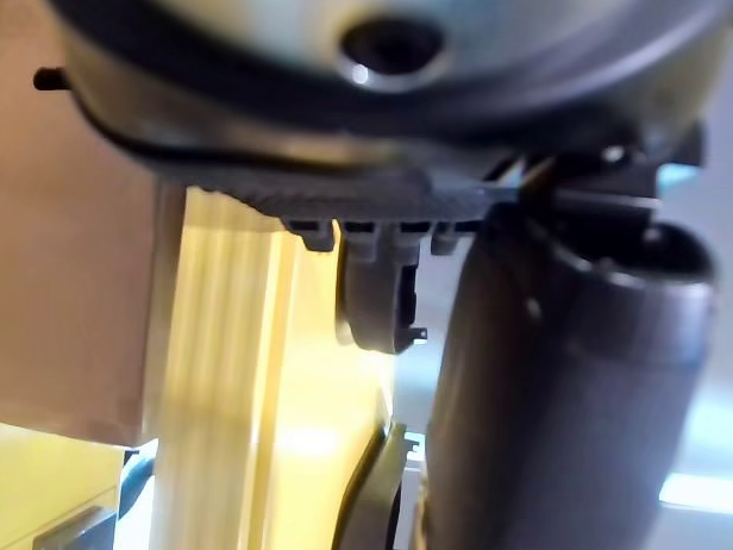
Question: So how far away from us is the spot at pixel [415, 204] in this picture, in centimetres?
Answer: ~7 cm

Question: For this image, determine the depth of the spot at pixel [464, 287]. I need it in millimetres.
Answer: ~64 mm

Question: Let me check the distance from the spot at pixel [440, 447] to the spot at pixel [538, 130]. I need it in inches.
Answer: ~2 in

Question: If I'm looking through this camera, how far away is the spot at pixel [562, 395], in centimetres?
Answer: ~4 cm

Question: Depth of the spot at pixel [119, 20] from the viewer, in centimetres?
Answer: ~4 cm

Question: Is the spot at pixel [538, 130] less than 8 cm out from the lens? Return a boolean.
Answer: True

